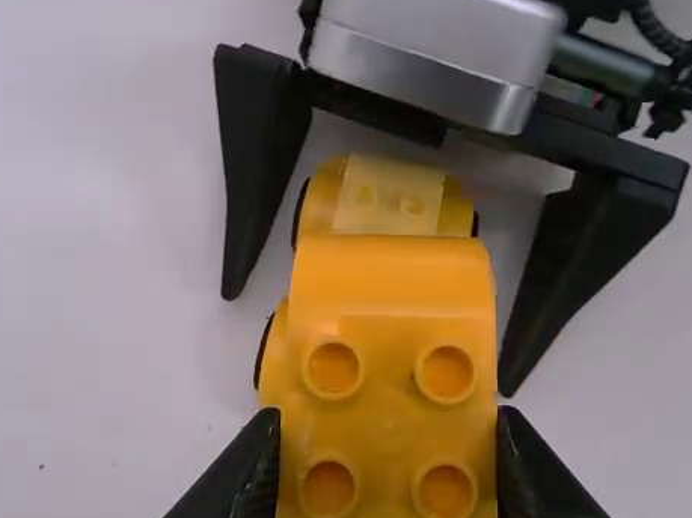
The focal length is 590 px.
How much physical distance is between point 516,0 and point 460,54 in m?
0.012

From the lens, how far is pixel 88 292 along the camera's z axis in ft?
0.698

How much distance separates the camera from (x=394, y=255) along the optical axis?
98 millimetres

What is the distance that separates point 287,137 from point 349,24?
0.304 ft

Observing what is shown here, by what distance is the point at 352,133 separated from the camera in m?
0.231

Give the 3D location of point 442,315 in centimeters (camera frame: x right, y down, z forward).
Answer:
(1.5, 0.9, 9.0)

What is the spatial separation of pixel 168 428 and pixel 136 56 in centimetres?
15.0

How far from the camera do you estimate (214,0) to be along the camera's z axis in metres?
0.253

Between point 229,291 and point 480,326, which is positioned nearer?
point 480,326

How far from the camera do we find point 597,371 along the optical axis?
20.2 cm

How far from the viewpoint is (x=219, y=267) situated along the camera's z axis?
0.705ft

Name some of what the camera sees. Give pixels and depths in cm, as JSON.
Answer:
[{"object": "yellow block", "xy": [388, 366], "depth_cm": 8.9}]

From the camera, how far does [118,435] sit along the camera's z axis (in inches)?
7.78

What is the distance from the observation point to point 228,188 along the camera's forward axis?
6.91 inches

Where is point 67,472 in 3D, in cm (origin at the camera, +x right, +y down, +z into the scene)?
(-8.9, 6.8, 19.5)

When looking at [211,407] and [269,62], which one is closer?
[269,62]

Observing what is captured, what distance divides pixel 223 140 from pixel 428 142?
0.073 meters

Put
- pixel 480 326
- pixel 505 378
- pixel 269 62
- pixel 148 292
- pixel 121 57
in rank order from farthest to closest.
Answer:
pixel 121 57 → pixel 148 292 → pixel 505 378 → pixel 269 62 → pixel 480 326
